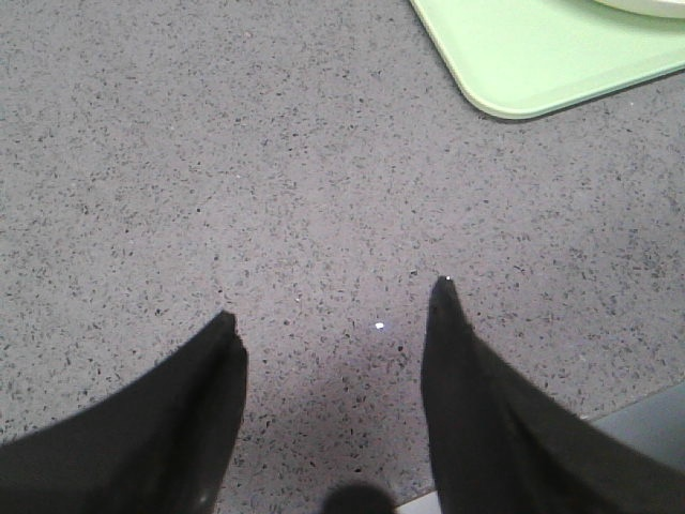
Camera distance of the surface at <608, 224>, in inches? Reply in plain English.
Approximately 11.3 inches.
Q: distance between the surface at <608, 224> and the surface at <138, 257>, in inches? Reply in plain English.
Close to 10.1 inches.
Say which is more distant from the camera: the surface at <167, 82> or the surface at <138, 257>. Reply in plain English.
The surface at <167, 82> sits farther back.
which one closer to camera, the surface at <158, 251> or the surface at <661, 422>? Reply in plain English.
It looks like the surface at <661, 422> is nearer.
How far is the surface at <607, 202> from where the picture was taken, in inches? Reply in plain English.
Estimated at 11.5 inches.
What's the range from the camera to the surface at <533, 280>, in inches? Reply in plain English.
Depth: 10.8 inches.
